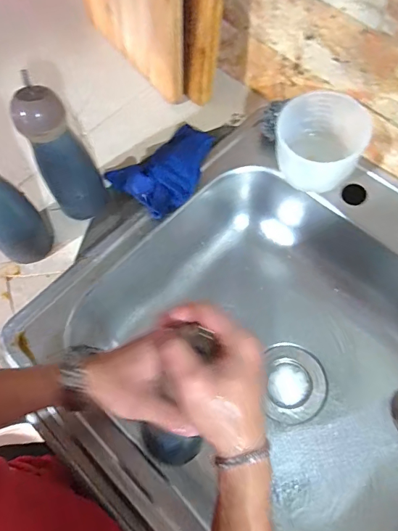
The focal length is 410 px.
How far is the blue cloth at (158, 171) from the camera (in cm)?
62.0
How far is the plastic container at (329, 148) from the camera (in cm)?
59.9
